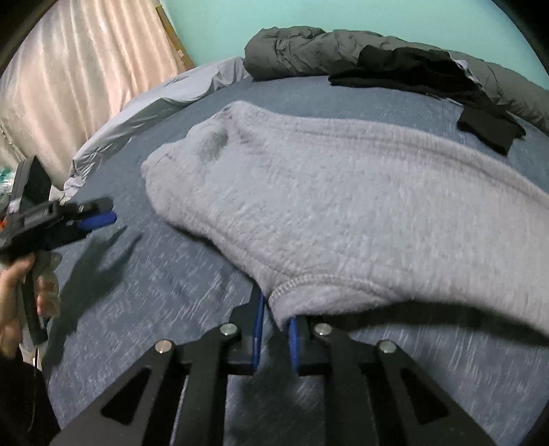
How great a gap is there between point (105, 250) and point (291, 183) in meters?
0.263

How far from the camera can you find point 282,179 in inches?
6.61

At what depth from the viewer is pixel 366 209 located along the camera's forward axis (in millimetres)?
128

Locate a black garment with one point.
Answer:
(428, 75)

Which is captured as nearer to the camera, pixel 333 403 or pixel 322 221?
pixel 333 403

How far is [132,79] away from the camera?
2.992 feet

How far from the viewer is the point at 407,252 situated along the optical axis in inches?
3.77

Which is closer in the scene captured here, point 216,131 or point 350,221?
point 350,221

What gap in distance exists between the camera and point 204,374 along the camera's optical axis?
0.052 metres

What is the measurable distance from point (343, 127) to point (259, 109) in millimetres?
129

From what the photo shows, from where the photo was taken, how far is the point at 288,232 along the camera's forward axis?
11.9 cm

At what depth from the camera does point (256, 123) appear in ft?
0.821

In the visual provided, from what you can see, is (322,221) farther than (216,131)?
No

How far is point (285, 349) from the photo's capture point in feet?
0.382

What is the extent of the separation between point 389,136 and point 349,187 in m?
0.093

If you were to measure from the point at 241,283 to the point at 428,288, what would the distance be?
0.124 m

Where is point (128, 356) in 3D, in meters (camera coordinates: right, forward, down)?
(-0.127, 0.127, 0.107)

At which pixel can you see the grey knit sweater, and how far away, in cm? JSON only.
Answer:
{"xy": [326, 191], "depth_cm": 14.9}

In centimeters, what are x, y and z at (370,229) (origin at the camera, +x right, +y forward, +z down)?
(5.6, 11.4, -0.3)
